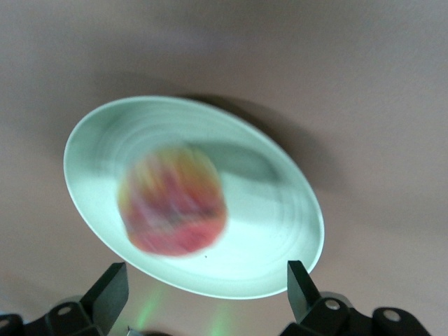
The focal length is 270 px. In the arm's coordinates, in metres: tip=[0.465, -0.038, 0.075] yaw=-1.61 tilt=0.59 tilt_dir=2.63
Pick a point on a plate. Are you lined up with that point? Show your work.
Plate: at (273, 210)
Going straight down, the gripper lands at: (237, 190)
Gap right in the picture ~ 0.031 m
Gap up in the picture ~ -0.015 m
Picture right, in the arm's axes = (cos(yaw), sin(yaw)) = (cos(-1.61), sin(-1.61)) = (-0.039, -0.999)
Picture up, in the arm's axes = (-sin(yaw), cos(yaw)) = (0.999, -0.039)
Move = gap right * picture right + gap up * picture up = 0.031 * (-0.039, -0.999) + (-0.015) * (0.999, -0.039) = (-0.016, -0.030) m
New position = tip + move = (0.465, -0.038) + (-0.016, -0.030) = (0.449, -0.068) m
Length of the move = sqrt((-0.016)**2 + (-0.030)**2) = 0.034 m
Lined up (within 0.02 m)? 0.034 >= 0.02, so no
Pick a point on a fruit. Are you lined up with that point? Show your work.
Fruit: at (174, 203)
Going straight down, the gripper lands at: (237, 190)
Gap right in the picture ~ -0.043 m
Gap up in the picture ~ 0.000 m
Picture right, in the arm's axes = (cos(yaw), sin(yaw)) = (cos(-1.61), sin(-1.61)) = (-0.039, -0.999)
Picture up, in the arm's axes = (-sin(yaw), cos(yaw)) = (0.999, -0.039)
Move = gap right * picture right + gap up * picture up = -0.043 * (-0.039, -0.999) + 0.000 * (0.999, -0.039) = (0.002, 0.043) m
New position = tip + move = (0.465, -0.038) + (0.002, 0.043) = (0.467, 0.005) m
Length of the move = sqrt(0.002**2 + 0.043**2) = 0.043 m
Lined up (within 0.02 m)? 0.043 >= 0.02, so no
